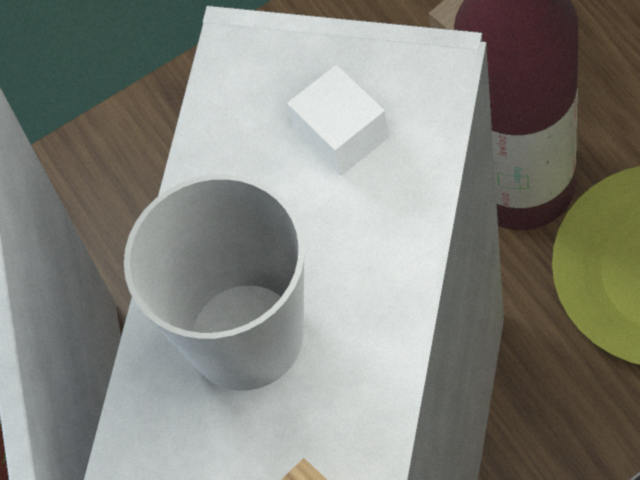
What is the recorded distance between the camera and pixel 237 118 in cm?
103.7

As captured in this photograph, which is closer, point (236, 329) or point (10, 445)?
point (236, 329)

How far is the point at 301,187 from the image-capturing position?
1011 millimetres

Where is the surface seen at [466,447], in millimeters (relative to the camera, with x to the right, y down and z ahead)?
(102, 144, 1223)

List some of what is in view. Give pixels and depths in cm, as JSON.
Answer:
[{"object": "block", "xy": [338, 120], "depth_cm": 99.3}]

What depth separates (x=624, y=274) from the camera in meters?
1.399

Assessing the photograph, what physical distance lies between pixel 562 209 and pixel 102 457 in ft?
1.930

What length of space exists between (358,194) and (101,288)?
43.1 centimetres

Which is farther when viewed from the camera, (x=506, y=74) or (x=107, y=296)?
(x=107, y=296)

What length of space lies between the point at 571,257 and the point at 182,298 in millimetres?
523

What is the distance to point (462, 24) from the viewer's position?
1237mm

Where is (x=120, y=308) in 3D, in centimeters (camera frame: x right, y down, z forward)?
(-16.4, 5.6, 144.4)

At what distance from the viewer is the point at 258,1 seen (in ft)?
7.994

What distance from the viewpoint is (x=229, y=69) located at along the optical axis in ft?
3.455

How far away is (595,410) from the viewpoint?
1356 millimetres

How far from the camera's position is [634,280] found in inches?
54.96

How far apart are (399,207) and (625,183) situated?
47.0 centimetres

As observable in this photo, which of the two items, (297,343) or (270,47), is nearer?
(297,343)
